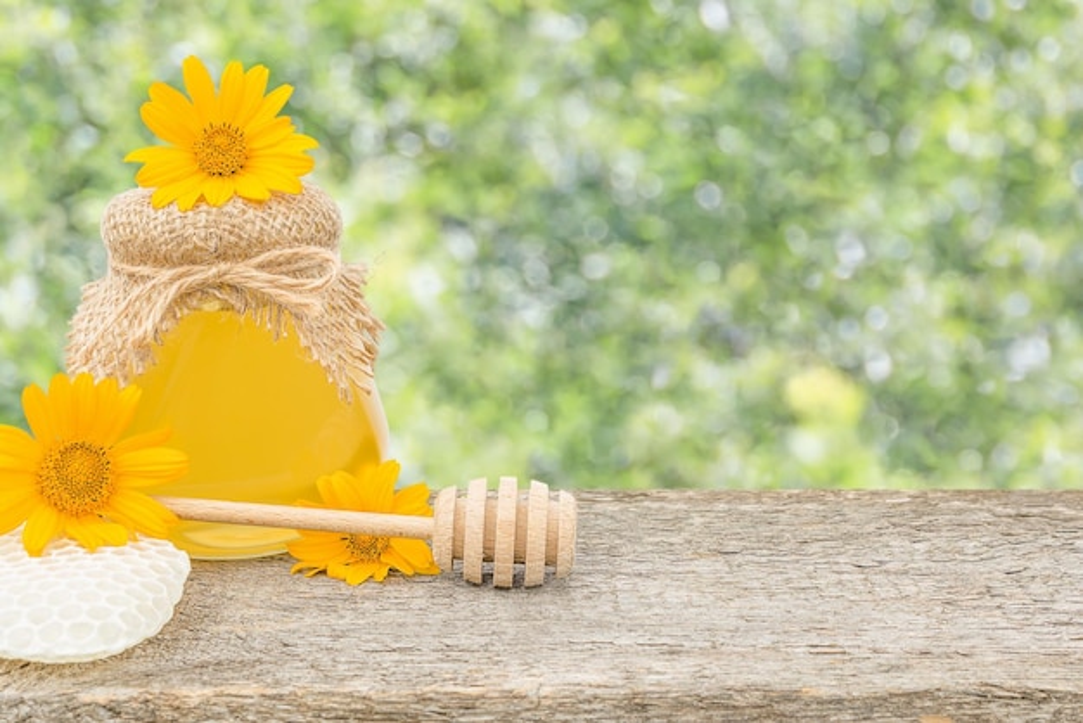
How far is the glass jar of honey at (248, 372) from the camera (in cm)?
106.3
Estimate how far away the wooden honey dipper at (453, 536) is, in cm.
105.8
